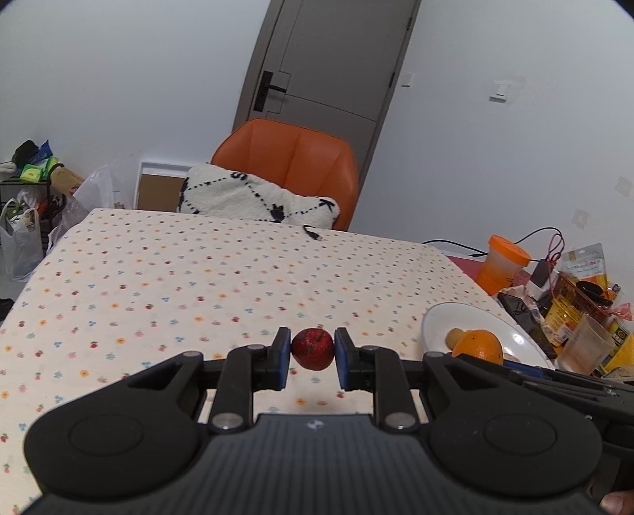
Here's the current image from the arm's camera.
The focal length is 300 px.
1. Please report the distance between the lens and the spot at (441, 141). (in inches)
49.7
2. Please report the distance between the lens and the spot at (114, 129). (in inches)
48.2
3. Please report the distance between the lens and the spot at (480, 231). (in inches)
41.8
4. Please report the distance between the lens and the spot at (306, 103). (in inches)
59.7
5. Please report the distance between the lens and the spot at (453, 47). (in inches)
43.5
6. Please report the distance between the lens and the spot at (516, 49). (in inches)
30.4
